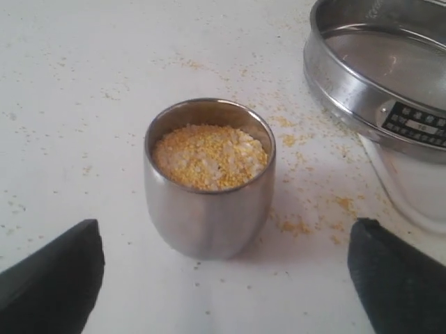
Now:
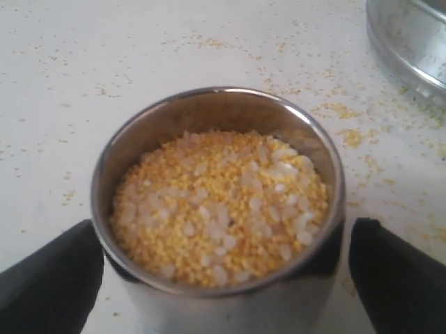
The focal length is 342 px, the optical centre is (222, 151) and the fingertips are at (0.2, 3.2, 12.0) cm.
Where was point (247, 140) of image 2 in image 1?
[224, 130]
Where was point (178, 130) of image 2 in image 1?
[183, 122]
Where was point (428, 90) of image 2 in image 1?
[338, 112]
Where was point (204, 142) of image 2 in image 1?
[199, 130]
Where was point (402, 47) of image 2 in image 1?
[325, 80]
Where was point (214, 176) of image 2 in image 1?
[208, 147]
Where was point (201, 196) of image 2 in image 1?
[202, 155]
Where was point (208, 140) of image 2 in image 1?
[201, 129]
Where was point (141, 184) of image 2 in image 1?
[167, 148]
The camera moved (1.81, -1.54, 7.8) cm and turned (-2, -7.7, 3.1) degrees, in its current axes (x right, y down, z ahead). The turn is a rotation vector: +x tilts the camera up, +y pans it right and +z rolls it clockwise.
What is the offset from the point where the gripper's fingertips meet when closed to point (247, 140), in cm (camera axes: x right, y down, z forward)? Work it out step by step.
In image 1: (224, 130)
Lens distortion: small
Without the rotation = (224, 130) rotated by (2, 7.7, -3.1) degrees = (269, 116)
Shift in y = 116 - 140 = -24 px
Pixels from centre = 116 - 151 = -35 px
Depth = (focal length · move down - pixels from centre · move ahead) / shift = (342 · (-1.54) - (-35) · 7.8) / (-24) = (-526.68 - (-273)) / (-24) = -253.68 / (-24) = 10.6 cm
Right of the camera = (x - centre x) · depth / focal length = (247 - 222) · 10.6 / 342 = 0.8 cm
Down from the camera = (y - centre y) · depth / focal length = (140 - 151) · 10.6 / 342 = -0.3 cm
Offset = (right, down, depth) - fingertips = (0.8, -0.3, 10.6) - (0.2, 3.2, 12.0) = (0.6, -3.5, -1.4) cm
Would closing now pinch that exact spot? no
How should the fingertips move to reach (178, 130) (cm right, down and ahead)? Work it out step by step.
In image 1: (183, 122)
Lens distortion: small
Without the rotation = (183, 122) rotated by (2, 7.7, -3.1) degrees = (227, 111)
Shift in x = 227 - 178 = 49 px
Pixels from centre = 227 - 222 = 5 px
Depth = (focal length · move right - pixels from centre · move ahead) / shift = (342 · 1.81 - 5 · 7.8) / 49 = (619.02 - 39) / 49 = 580.02 / 49 = 11.8 cm
Right of the camera = (x - centre x) · depth / focal length = (178 - 222) · 11.8 / 342 = -1.5 cm
Down from the camera = (y - centre y) · depth / focal length = (130 - 151) · 11.8 / 342 = -0.7 cm
Offset = (right, down, depth) - fingertips = (-1.5, -0.7, 11.8) - (0.2, 3.2, 12.0) = (-1.7, -3.9, -0.2) cm
Would closing now pinch that exact spot? no
